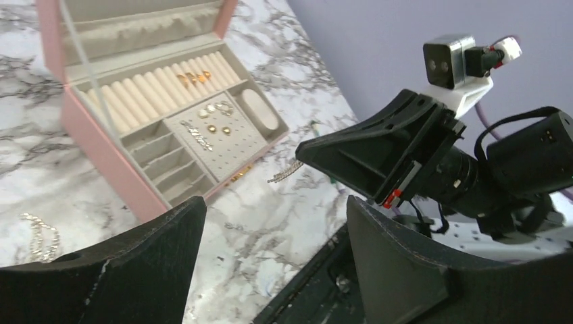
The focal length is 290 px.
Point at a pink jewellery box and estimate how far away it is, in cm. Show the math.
Position in the image: (171, 121)
Opposite edges: (62, 122), (233, 54)
Size in the image = sqrt((233 - 62)^2 + (122 - 54)^2) = 184 px
Real size ≈ 23.9 cm
Depth = focal length * real size / size in the image = 290 * 23.9 / 184 = 37.7 cm
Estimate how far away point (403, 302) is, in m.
0.078
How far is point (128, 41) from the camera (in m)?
0.317
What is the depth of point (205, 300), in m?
0.364
